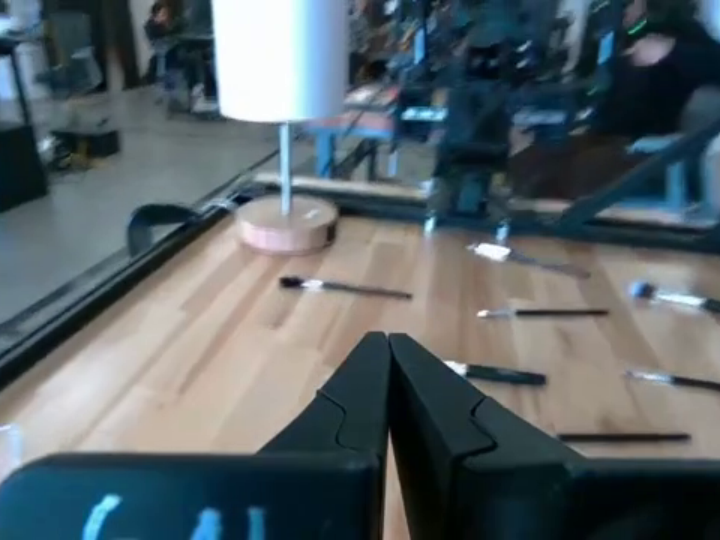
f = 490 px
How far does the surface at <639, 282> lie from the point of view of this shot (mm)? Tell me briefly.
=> Somewhere near 575mm.
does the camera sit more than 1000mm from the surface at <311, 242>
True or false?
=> false
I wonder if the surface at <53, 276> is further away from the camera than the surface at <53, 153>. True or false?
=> false
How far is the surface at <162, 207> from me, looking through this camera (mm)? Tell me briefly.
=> Estimated at 661mm.
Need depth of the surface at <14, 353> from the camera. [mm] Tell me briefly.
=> About 403mm from the camera.
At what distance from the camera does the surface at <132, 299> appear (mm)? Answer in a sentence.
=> That's 518mm.
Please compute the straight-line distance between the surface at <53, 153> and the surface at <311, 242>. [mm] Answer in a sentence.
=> They're about 4754mm apart.
